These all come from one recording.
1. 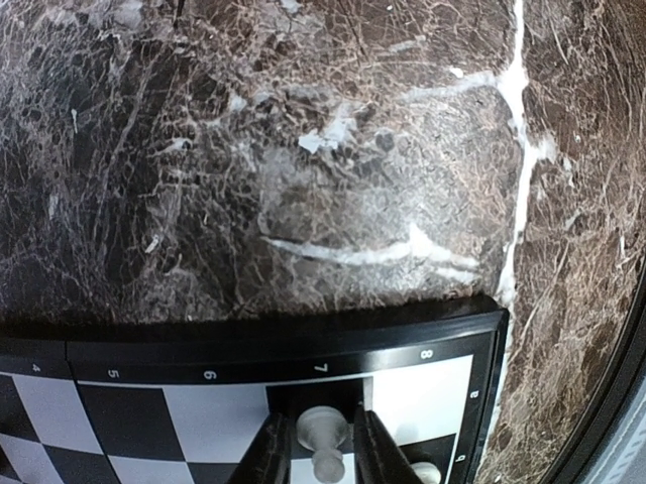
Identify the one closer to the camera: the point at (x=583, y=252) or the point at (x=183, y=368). Of the point at (x=583, y=252) and the point at (x=183, y=368), the one in front from the camera's view is the point at (x=183, y=368).
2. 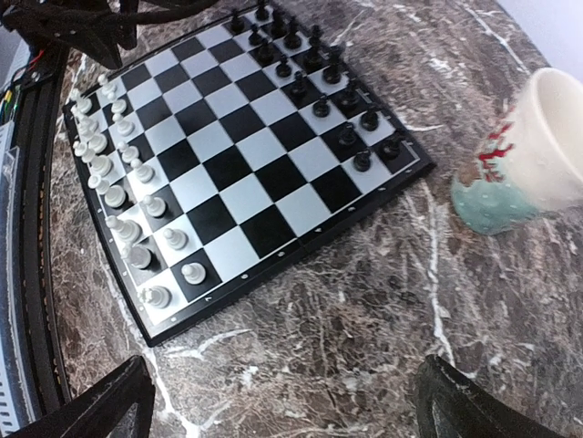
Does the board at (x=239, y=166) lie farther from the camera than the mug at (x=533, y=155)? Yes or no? Yes.
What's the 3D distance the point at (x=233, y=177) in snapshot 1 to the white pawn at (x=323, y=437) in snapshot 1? distance from the point at (x=233, y=177) in snapshot 1 to the white pawn at (x=323, y=437) in snapshot 1 is roughly 7.9 centimetres
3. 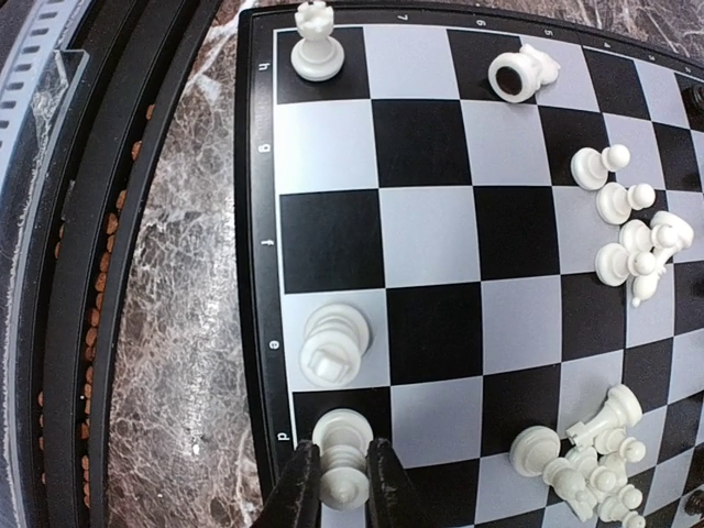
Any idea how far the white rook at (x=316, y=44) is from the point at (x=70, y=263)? The point at (x=70, y=263) lies at a distance from the white rook at (x=316, y=44) of about 13.1 centimetres.
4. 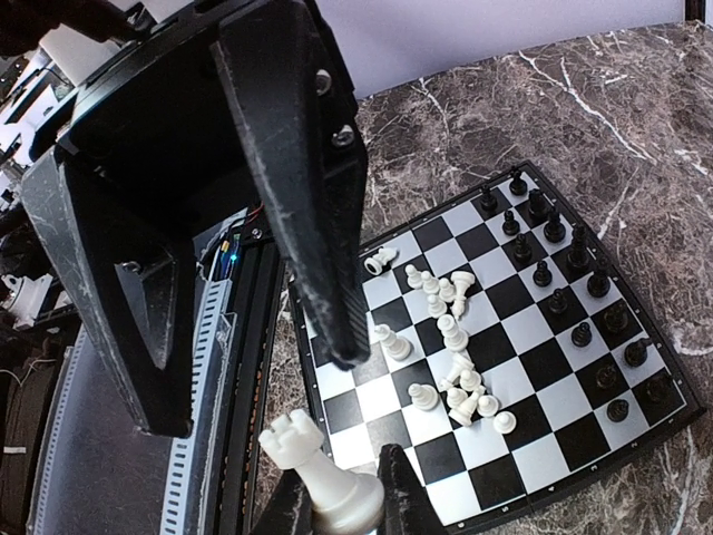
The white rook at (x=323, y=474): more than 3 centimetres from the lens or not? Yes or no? Yes.
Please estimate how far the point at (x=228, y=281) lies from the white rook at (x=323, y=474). Measured in 3D, the distance from the point at (x=228, y=281) to the white rook at (x=323, y=474) is 43.2 centimetres.
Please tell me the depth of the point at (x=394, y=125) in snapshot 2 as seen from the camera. The camera is separated from the point at (x=394, y=125) in snapshot 2 by 26.3 centimetres.
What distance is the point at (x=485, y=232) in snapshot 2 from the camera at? The point at (x=485, y=232) in snapshot 2 appears at a camera distance of 23.9 centimetres.
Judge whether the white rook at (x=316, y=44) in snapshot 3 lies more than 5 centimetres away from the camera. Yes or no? Yes.
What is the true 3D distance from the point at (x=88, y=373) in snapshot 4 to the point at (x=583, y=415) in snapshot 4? The distance of the point at (x=88, y=373) in snapshot 4 from the point at (x=583, y=415) in snapshot 4 is about 68.2 centimetres.
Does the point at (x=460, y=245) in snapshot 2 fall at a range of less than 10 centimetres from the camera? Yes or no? No.
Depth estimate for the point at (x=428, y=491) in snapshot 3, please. The z-distance from the camera to the point at (x=428, y=491) in snapshot 3 is 11.5 centimetres.
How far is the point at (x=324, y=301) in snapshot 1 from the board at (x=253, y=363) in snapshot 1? The distance of the point at (x=324, y=301) in snapshot 1 from the board at (x=253, y=363) in snapshot 1 is about 3.0 centimetres.
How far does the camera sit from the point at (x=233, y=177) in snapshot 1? The point at (x=233, y=177) in snapshot 1 is at a depth of 9.8 centimetres.
